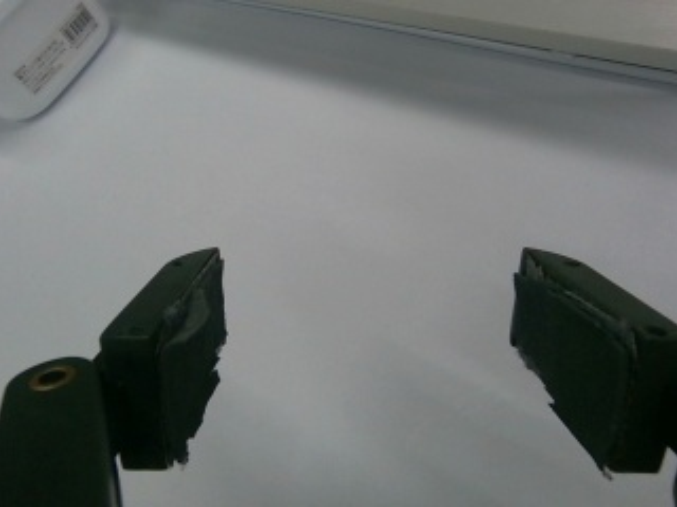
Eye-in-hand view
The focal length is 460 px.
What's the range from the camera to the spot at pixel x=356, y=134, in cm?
22.0 cm

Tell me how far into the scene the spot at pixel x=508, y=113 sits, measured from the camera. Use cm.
20.3 cm

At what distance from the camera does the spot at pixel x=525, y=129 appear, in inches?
7.7 in

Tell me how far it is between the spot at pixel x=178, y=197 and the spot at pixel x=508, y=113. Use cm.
16.2 cm

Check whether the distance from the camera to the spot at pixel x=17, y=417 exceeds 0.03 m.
Yes

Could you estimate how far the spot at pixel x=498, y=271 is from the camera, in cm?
17.2 cm

